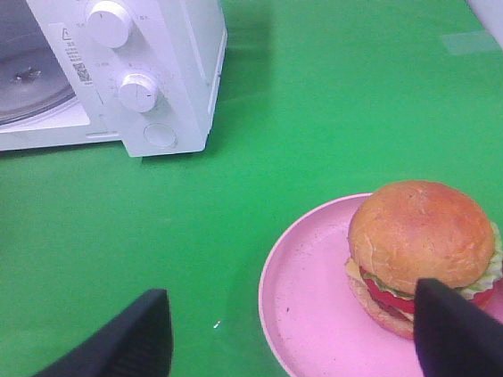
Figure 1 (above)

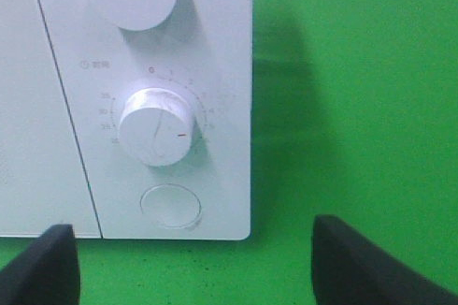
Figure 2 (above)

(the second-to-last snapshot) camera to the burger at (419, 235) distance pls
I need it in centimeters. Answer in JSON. {"estimate_cm": 32.9}
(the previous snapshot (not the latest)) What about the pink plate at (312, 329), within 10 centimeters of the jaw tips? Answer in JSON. {"estimate": false}
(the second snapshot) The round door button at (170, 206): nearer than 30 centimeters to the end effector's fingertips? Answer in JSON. {"estimate": true}
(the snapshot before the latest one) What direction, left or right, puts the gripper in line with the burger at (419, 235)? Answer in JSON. {"estimate": "right"}
